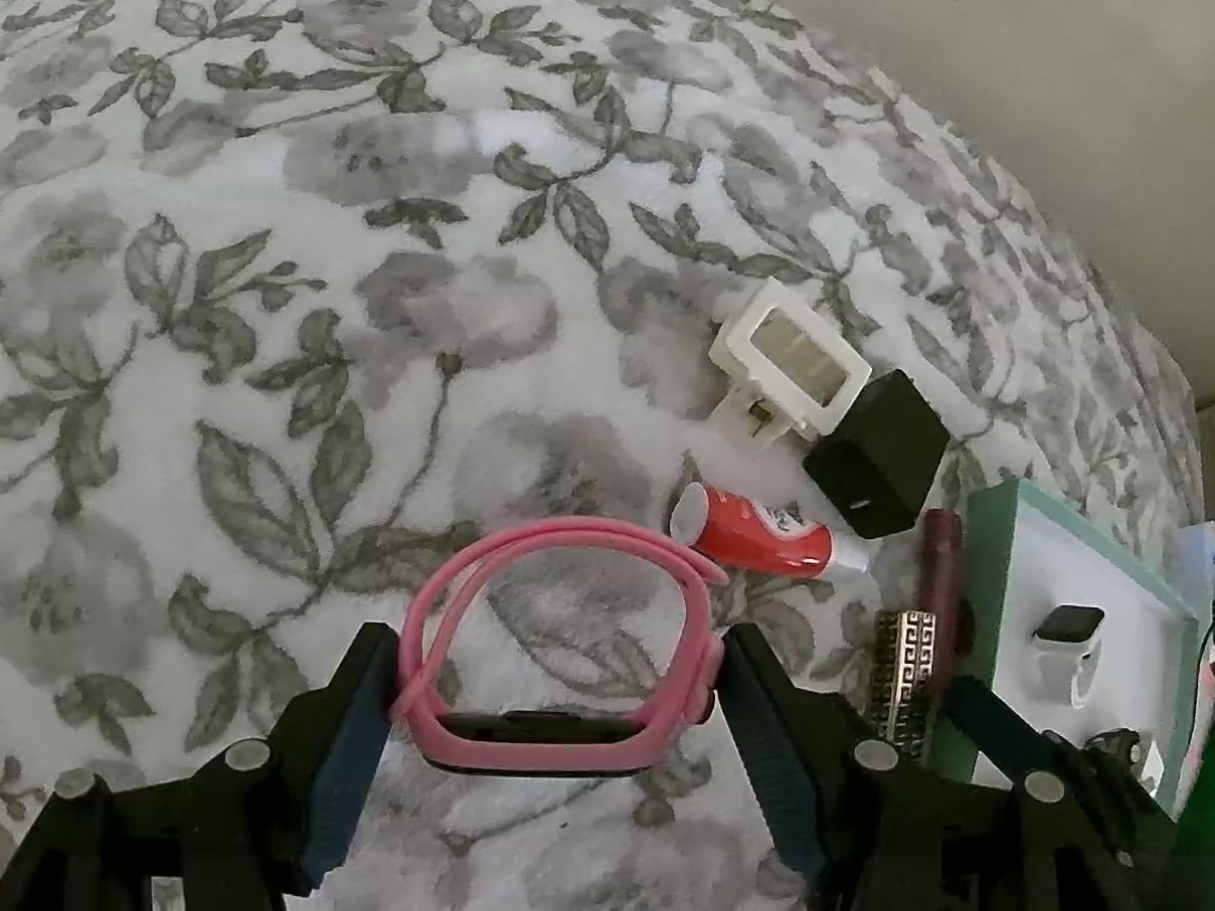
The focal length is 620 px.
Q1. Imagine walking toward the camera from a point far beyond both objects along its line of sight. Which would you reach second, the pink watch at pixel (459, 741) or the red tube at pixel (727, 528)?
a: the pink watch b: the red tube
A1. a

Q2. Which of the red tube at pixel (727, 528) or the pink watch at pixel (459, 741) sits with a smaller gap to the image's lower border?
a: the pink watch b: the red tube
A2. a

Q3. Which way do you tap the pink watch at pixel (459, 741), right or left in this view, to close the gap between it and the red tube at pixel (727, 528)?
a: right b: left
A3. a

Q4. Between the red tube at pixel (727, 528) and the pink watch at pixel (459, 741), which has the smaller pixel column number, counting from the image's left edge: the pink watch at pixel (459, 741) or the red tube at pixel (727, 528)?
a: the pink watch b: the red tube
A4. a

